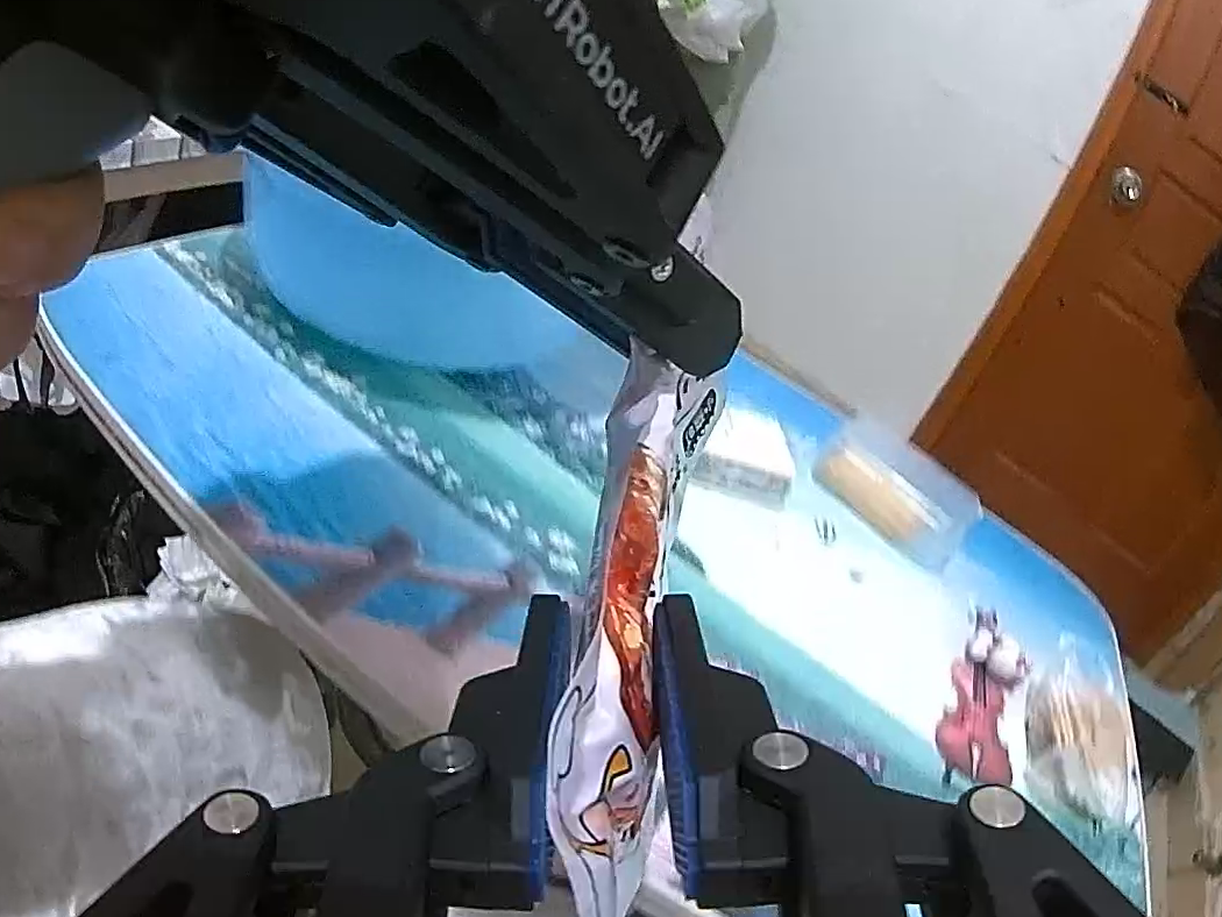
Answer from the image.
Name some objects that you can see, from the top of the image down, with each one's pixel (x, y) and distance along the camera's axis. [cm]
1. blue plastic basin: [390, 292], 27.2 cm
2. white small box: [747, 453], 32.7 cm
3. clear plastic container: [921, 509], 35.1 cm
4. clear plastic bag: [1078, 723], 25.7 cm

